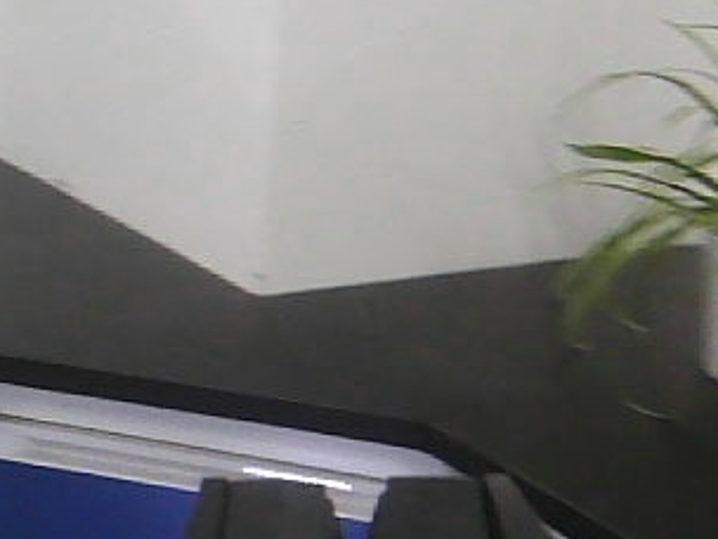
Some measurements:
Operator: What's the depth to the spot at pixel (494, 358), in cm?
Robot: About 102.7 cm.
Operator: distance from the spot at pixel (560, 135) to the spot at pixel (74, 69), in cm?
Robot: 57.1 cm or so.
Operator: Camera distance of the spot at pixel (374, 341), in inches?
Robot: About 40.6 in from the camera.
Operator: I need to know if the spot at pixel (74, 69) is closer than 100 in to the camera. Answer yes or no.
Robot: Yes.
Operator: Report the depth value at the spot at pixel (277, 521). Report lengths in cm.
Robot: Close to 10.7 cm.
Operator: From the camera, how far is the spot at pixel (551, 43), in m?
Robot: 1.300 m.
